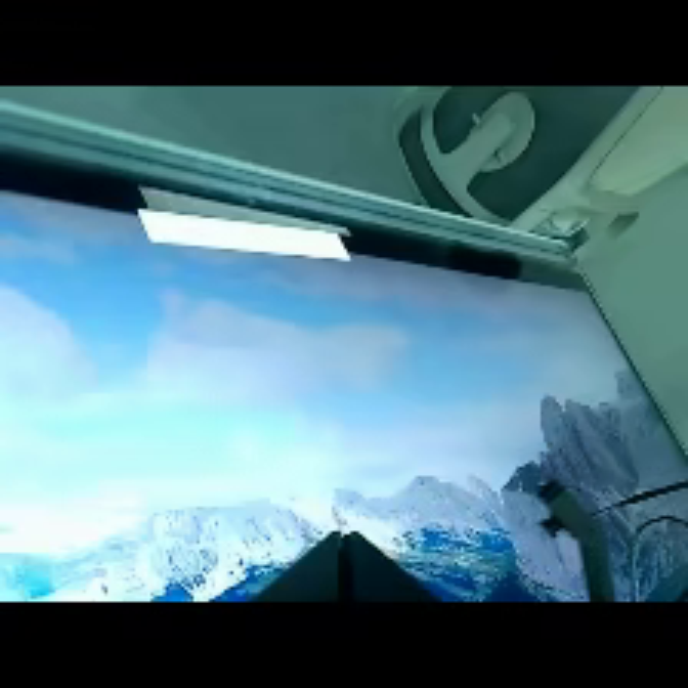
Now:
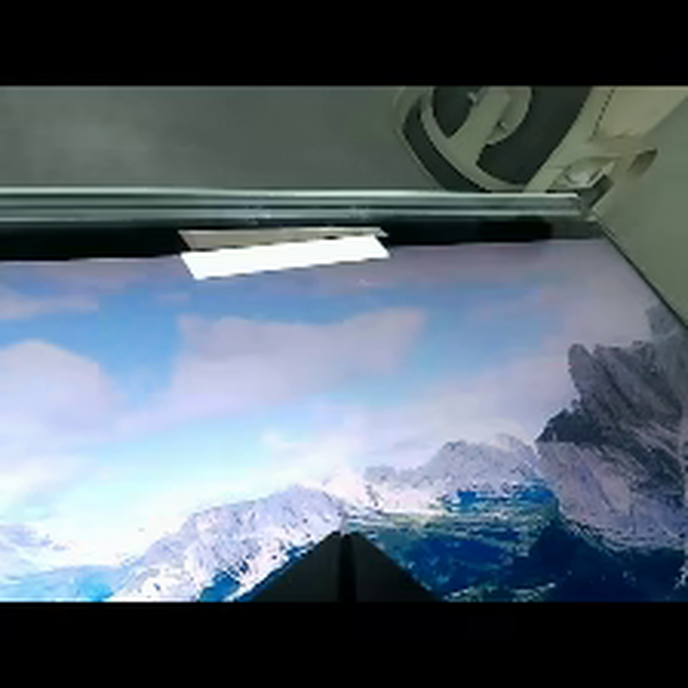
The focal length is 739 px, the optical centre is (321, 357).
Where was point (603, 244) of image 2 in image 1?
[584, 297]
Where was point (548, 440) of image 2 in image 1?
[513, 490]
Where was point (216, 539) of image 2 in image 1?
[173, 544]
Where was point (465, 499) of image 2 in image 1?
[429, 539]
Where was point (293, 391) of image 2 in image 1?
[272, 394]
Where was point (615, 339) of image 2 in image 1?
[585, 397]
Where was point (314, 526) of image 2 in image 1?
[276, 545]
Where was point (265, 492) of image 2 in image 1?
[231, 502]
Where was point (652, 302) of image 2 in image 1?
[622, 366]
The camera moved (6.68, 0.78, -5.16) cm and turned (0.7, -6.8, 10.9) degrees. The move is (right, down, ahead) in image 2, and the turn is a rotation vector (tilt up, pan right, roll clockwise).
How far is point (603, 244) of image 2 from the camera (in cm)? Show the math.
Same point in image 1: (584, 297)
Lens distortion: small
Corrected for the turn = (584, 297) rotated by (-0.7, 6.8, -10.9) degrees = (670, 244)
Parallax in x = 670 - 603 = 67 px
Pixels from centre = 670 - 321 = 349 px
Depth = (focal length * move right - pixels from centre * move ahead) / parallax = (739 * 6.68 - 349 * (-5.16)) / 67 = (4936.52 - (-1800.84)) / 67 = 6737.36 / 67 = 100.6 cm
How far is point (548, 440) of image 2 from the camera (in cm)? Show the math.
Same point in image 1: (513, 490)
Lens distortion: small
Corrected for the turn = (513, 490) rotated by (-0.7, 6.8, -10.9) degrees = (634, 456)
Parallax in x = 634 - 548 = 86 px
Pixels from centre = 634 - 321 = 313 px
Depth = (focal length * move right - pixels from centre * move ahead) / parallax = (739 * 6.68 - 313 * (-5.16)) / 86 = (4936.52 - (-1615.08)) / 86 = 6551.6 / 86 = 76.2 cm
